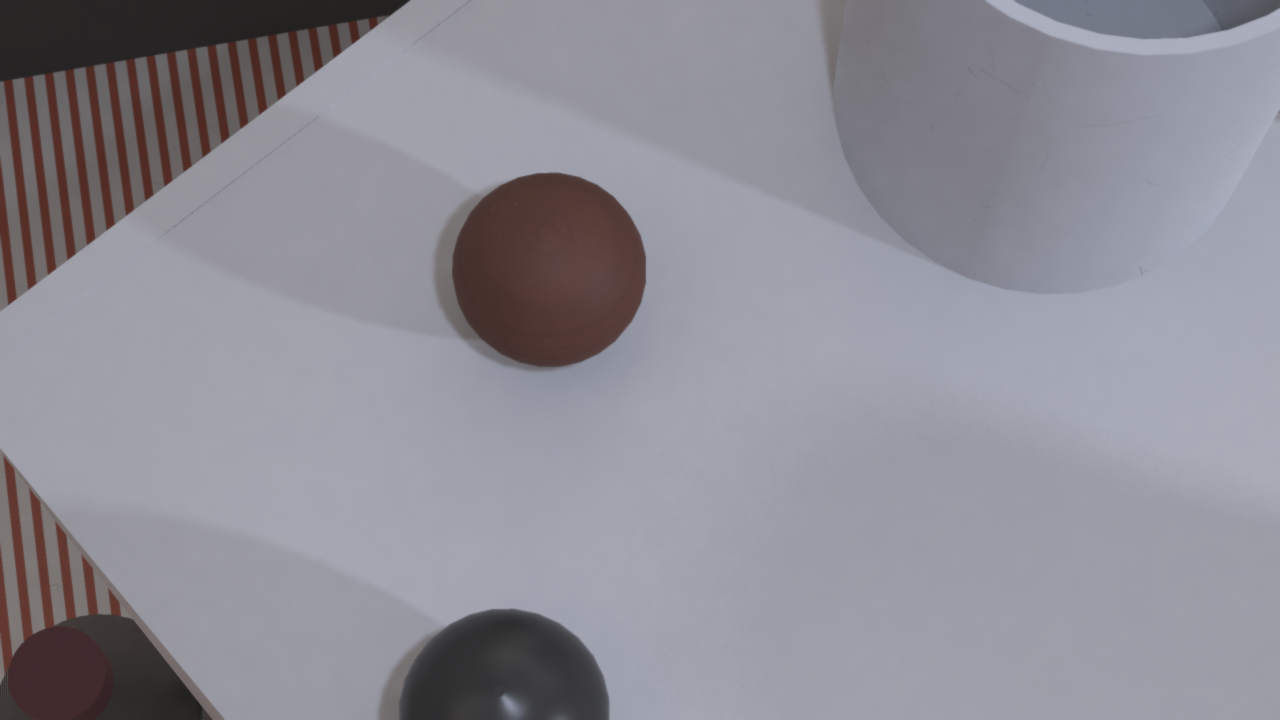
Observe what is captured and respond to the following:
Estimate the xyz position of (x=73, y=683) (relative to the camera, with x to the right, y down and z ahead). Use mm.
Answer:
(-174, 99, 754)

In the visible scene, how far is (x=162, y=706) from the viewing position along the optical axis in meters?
0.794

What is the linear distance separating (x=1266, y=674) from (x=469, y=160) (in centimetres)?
19.9

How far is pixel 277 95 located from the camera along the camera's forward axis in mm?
1024

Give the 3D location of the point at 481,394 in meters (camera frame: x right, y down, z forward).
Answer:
(-0.033, 0.007, 0.515)

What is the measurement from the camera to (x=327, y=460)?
20.06 inches

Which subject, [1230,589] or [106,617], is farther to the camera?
[106,617]

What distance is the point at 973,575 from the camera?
501 mm

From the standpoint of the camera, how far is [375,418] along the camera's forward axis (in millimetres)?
513

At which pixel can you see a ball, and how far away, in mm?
(549, 269), 483 mm

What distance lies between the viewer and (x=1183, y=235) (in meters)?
0.512

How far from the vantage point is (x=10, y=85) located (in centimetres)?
102.5

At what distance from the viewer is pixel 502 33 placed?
0.544 metres

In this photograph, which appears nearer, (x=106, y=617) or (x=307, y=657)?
(x=307, y=657)

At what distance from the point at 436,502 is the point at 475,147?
8.1 centimetres

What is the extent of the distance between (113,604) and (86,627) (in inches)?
5.89

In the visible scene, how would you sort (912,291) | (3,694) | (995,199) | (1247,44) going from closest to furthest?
(1247,44) → (995,199) → (912,291) → (3,694)

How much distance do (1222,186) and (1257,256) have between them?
1.34 inches
